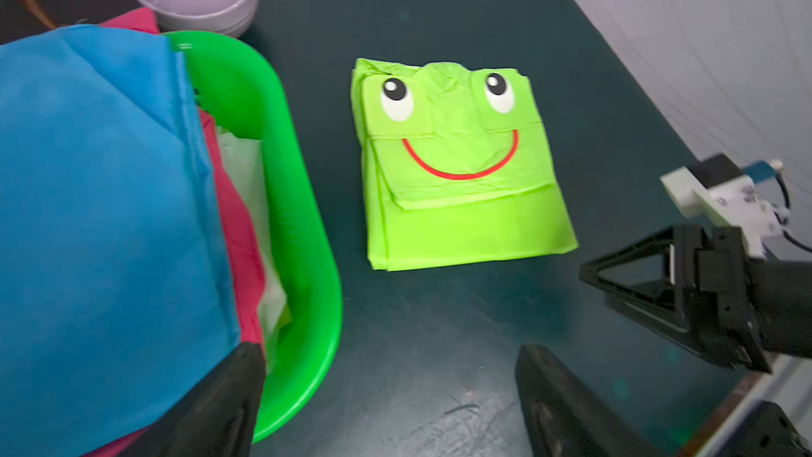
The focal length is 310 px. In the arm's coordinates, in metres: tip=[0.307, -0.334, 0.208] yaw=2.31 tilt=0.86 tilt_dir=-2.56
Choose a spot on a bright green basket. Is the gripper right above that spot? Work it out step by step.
Bright green basket: pixel (300, 217)
Where the gripper would land: (352, 337)
Offset right in the picture ≈ -0.044 m
Offset up in the picture ≈ 0.073 m
Picture right, in the arm's axes = (cos(yaw), sin(yaw)) = (cos(2.31), sin(2.31)) = (-0.674, 0.739)
Picture up, in the arm's axes = (-sin(yaw), cos(yaw)) = (-0.739, -0.674)
Move = offset right × picture right + offset up × picture up = -0.044 × (-0.674, 0.739) + 0.073 × (-0.739, -0.674) = (-0.024, -0.082) m
Target = tip + move = (0.307, -0.334) + (-0.024, -0.082) = (0.283, -0.416) m
Distance to move = √((-0.024)² + (-0.082)²) = 0.085 m
Lined up (within 0.02 m)? 0.085 ≥ 0.02, so no
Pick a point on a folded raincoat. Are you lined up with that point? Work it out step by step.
Folded raincoat: pixel (460, 170)
Where the gripper would land: (352, 337)
Offset right in the picture ≈ 0.105 m
Offset up in the picture ≈ 0.152 m
Picture right, in the arm's axes = (cos(yaw), sin(yaw)) = (cos(2.31), sin(2.31)) = (-0.674, 0.739)
Picture up, in the arm's axes = (-sin(yaw), cos(yaw)) = (-0.739, -0.674)
Move = offset right × picture right + offset up × picture up = 0.105 × (-0.674, 0.739) + 0.152 × (-0.739, -0.674) = (-0.183, -0.025) m
Target = tip + move = (0.307, -0.334) + (-0.183, -0.025) = (0.124, -0.359) m
Distance to move = √((-0.183)² + (-0.025)²) = 0.185 m
Lined up (within 0.02 m)? 0.185 ≥ 0.02, so no
